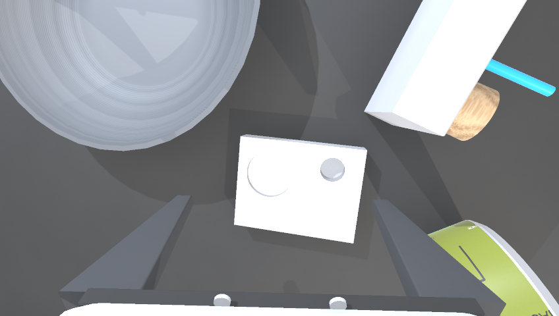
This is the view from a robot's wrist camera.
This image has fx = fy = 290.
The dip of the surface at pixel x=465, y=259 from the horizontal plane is 67°.
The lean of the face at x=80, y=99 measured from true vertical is 47°.
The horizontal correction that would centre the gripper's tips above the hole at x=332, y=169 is 1 inch.
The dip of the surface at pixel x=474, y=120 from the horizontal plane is 20°.
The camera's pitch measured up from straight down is 13°.
